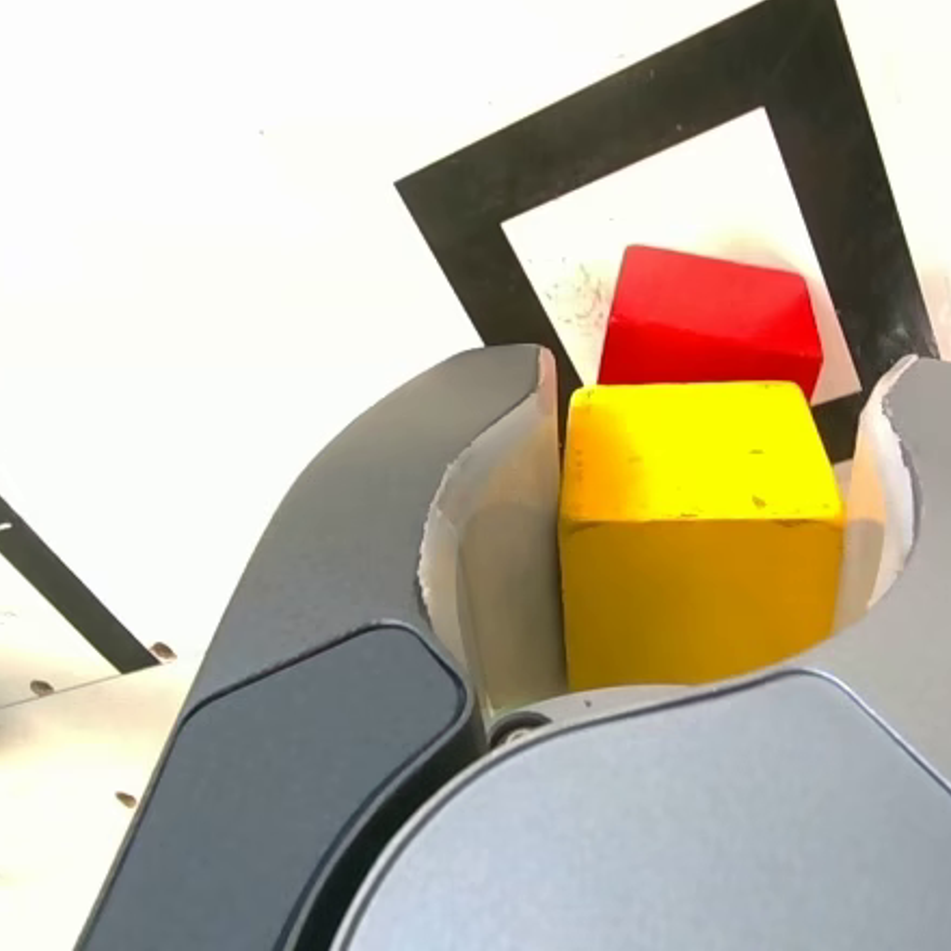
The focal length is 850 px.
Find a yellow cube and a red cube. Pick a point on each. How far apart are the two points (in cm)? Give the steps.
Yellow cube: pixel (699, 530), depth ≈ 10.9 cm
Red cube: pixel (694, 318), depth ≈ 16.1 cm
Difference in the image plane ≈ 3.5 cm
Depth difference = 16.1 - 10.9 = 5.2 cm
Total distance = sqrt(difference in the image plane^2 + depth difference^2) = sqrt(3.5^2 + 5.2^2) = 6.3 cm
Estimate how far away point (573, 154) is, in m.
0.18
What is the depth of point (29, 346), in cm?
23.0
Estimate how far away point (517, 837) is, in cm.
5.4
